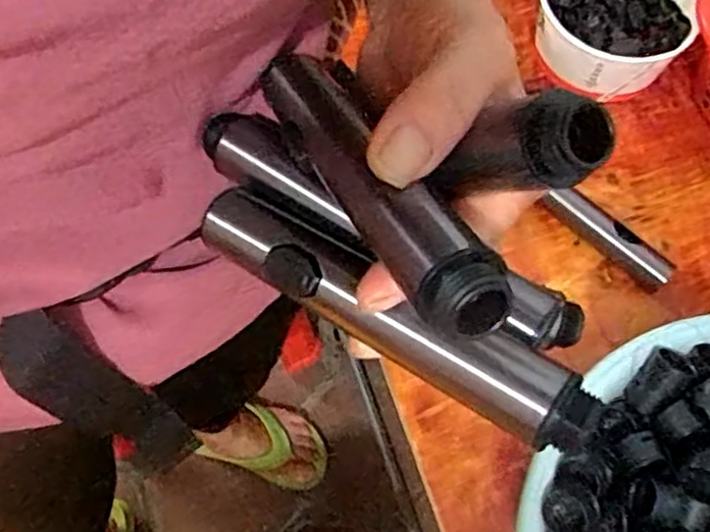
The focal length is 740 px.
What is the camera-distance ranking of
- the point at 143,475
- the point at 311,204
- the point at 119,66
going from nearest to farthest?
the point at 119,66, the point at 311,204, the point at 143,475

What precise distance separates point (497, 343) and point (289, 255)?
0.245 ft

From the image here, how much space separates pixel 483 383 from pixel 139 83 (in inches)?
5.34

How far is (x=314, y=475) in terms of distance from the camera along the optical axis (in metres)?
1.101

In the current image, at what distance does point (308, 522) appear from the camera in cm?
112.0

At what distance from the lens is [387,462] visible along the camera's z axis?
113.1 cm

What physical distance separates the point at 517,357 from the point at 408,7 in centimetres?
13.0

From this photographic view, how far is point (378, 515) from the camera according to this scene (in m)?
1.110

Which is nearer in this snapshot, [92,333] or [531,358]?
[531,358]

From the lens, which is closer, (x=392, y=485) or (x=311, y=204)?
(x=311, y=204)

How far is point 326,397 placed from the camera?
1.178 m

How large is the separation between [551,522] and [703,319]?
15.2 cm

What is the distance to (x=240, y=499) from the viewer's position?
1.126 m

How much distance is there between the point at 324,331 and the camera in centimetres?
122.3

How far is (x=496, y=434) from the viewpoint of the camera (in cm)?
49.2

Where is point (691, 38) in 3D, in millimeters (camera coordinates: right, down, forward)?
(264, -179, 577)

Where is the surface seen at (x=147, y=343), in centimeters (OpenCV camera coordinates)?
(-9.5, 3.6, 33.7)

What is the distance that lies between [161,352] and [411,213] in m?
0.189

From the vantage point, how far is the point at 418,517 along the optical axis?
1094 mm

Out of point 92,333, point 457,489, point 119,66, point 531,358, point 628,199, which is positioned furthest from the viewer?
point 628,199

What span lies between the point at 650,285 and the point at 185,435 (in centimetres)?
81.0

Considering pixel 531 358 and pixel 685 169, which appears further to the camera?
pixel 685 169

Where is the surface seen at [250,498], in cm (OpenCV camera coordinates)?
(-16.0, 35.7, 112.7)
